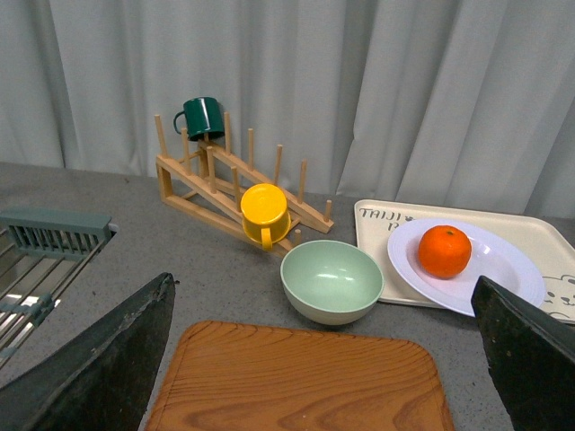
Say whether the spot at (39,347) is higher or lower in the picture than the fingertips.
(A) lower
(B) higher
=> A
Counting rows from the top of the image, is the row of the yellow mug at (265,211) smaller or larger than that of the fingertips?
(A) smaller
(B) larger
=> A
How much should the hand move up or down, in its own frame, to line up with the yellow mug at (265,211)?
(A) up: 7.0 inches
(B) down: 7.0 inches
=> B
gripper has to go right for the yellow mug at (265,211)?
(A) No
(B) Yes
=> A
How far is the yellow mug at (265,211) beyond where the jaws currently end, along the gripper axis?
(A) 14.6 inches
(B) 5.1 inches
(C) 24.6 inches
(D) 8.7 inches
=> A
